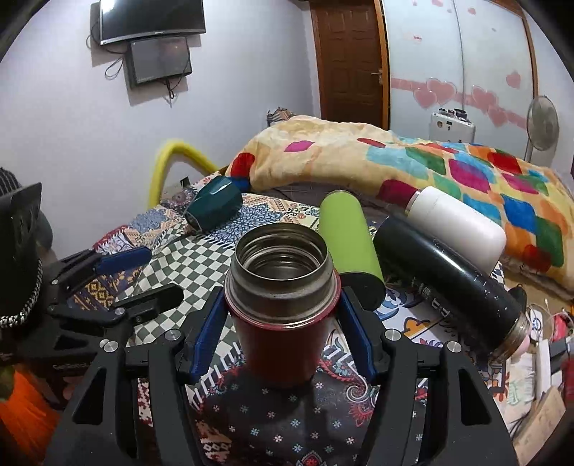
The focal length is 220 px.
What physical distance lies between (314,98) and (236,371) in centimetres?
302.0

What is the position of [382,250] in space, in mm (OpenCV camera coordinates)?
(113, 14, 230)

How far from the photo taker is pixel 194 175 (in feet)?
4.634

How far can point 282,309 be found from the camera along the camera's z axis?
0.313ft

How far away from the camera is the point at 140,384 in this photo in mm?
157

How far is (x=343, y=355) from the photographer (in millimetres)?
173

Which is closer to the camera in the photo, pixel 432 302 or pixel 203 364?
pixel 203 364

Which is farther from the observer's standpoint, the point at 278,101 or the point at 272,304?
the point at 278,101

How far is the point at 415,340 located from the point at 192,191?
2.426 feet

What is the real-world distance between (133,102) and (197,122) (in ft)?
1.608

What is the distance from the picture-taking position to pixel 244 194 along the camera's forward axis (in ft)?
1.522

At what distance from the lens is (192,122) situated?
48.88 inches

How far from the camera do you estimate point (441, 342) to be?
0.525 ft

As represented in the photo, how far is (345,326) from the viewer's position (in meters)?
0.097

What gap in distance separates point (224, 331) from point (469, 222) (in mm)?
294

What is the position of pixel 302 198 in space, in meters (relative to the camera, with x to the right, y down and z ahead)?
(0.063, -0.117, 0.642)

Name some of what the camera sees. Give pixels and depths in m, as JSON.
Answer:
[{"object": "red cup", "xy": [282, 323], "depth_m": 0.095}, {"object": "white cup", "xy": [459, 226], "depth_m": 0.190}, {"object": "black cup", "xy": [452, 280], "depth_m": 0.157}]

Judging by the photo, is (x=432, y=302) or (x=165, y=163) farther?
(x=165, y=163)
